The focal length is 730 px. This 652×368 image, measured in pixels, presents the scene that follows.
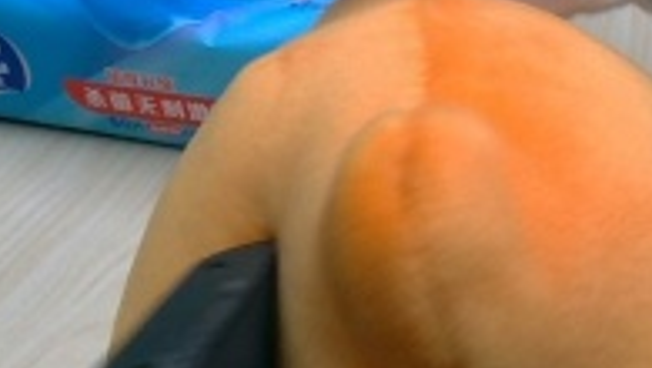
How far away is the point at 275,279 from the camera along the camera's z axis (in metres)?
0.087

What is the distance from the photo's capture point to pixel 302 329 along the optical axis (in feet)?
0.265

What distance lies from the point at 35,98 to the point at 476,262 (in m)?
0.255

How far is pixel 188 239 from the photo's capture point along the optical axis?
10.5 centimetres

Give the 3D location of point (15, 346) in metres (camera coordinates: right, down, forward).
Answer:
(-0.089, 0.048, 0.226)

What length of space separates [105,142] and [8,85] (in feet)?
0.122

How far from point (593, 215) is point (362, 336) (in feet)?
0.089

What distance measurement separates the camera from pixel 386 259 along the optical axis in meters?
0.071

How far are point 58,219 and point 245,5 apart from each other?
9.7 cm

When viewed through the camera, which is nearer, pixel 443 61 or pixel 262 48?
pixel 443 61

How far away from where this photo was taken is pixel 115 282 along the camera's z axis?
9.55 inches

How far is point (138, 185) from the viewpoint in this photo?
0.918 ft

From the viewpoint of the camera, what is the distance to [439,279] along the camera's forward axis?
0.069 m

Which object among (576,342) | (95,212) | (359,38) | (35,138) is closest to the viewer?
(576,342)

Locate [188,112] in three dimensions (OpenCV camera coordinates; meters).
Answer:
(-0.047, -0.025, 0.273)

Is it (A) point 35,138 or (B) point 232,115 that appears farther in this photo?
(A) point 35,138

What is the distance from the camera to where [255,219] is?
0.096 m
